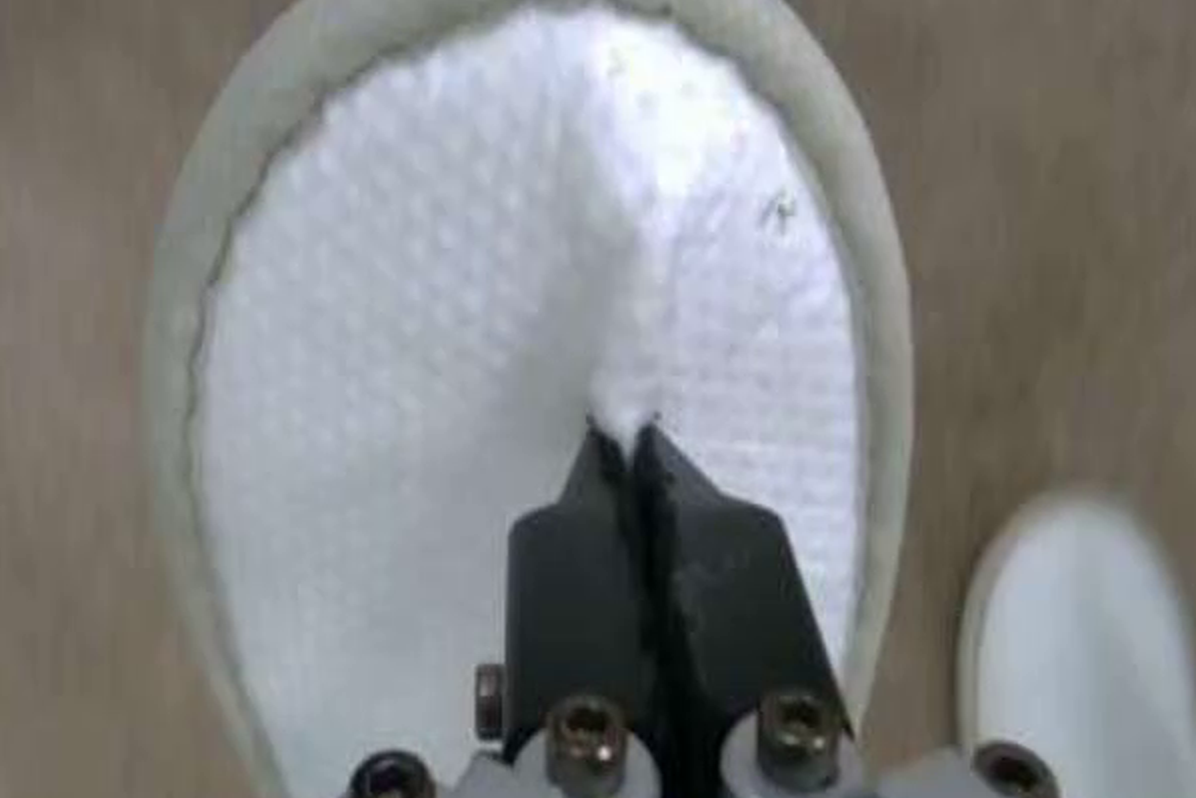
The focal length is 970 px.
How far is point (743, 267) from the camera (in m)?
0.138
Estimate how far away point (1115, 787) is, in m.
0.400
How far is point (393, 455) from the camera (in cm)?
15.2
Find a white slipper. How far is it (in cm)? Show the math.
Location: (1075, 641)
Edge pixels: (959, 700), (1193, 648)
Apparent span = √((1193 - 959)² + (700 - 648)²) = 240 px
Actual span ≈ 9.9 cm
Distance = focal length · actual span / apparent span = 970 · 9.9 / 240 = 40.0 cm
